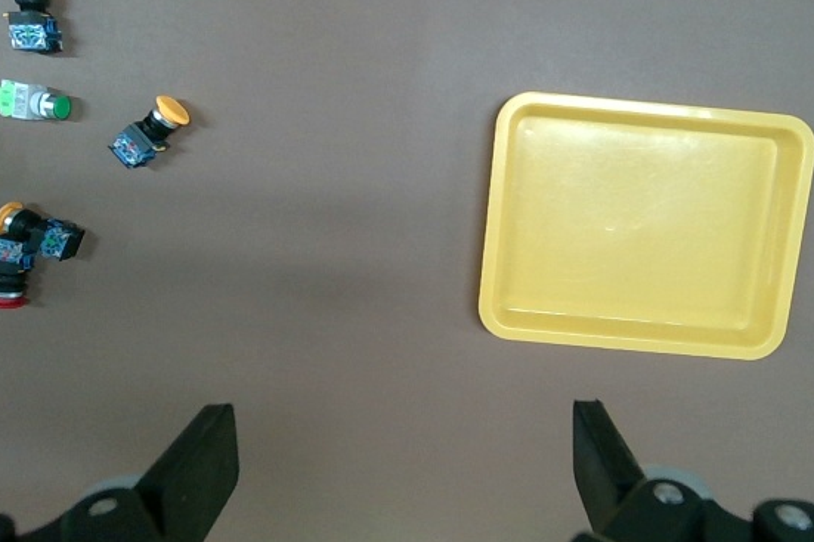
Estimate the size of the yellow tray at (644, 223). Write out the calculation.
Actual size ~ 33.2 cm
Edges: (488, 212), (799, 240)
Size in the image = sqrt((799 - 488)**2 + (240 - 212)**2) = 312 px
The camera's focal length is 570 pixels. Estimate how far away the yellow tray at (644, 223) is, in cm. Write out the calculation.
Distance from the camera = focal length * actual size / size in the image = 570 * 33.2 / 312 = 60.7 cm
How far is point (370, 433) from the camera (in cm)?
66.1
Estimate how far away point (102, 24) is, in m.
0.607
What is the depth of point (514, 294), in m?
0.640
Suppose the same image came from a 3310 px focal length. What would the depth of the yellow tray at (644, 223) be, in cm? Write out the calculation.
Distance from the camera = focal length * actual size / size in the image = 3310 * 33.2 / 312 = 352.2 cm
